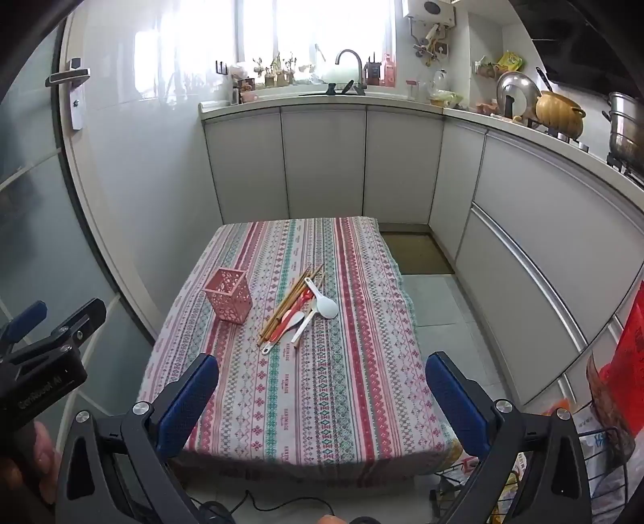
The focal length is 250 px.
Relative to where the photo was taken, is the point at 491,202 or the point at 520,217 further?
the point at 491,202

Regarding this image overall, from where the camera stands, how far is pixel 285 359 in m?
0.478

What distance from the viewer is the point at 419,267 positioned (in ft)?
3.949

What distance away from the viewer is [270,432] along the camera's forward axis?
1.190 ft

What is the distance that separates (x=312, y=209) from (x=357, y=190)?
0.268 metres

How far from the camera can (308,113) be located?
3.187ft

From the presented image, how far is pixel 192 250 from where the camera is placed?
39.97 inches

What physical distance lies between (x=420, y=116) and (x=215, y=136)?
1.028 m

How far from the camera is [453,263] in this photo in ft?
3.580

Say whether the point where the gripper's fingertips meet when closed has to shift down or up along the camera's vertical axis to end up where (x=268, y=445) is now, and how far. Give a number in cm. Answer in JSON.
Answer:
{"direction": "down", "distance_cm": 23.4}

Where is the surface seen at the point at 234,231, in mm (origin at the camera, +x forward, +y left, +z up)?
(867, 330, 190)

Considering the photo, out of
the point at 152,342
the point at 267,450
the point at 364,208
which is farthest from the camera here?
the point at 364,208

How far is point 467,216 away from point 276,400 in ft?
3.331

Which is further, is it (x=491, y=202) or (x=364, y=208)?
(x=364, y=208)

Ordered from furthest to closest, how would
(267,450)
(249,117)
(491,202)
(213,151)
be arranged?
(213,151) > (249,117) > (491,202) > (267,450)

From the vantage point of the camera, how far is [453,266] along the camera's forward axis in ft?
3.656

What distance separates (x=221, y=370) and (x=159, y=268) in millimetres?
556

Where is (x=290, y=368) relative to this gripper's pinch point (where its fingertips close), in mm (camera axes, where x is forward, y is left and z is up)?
(334, 65, -130)

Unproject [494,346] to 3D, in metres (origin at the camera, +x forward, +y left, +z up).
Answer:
(0.755, -0.646, -0.240)

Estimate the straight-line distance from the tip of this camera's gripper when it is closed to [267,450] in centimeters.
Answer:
33.1

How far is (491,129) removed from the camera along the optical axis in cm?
62.0

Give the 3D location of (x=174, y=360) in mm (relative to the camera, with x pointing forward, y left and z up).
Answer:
(462, 330, -171)

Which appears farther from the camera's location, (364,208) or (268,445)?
(364,208)

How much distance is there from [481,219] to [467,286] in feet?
1.008

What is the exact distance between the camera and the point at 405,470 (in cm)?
38.8

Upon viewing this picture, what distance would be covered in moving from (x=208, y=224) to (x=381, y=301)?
999 millimetres

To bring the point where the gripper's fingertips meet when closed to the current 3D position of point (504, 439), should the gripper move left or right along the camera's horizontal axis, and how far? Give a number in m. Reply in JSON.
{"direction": "right", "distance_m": 0.057}
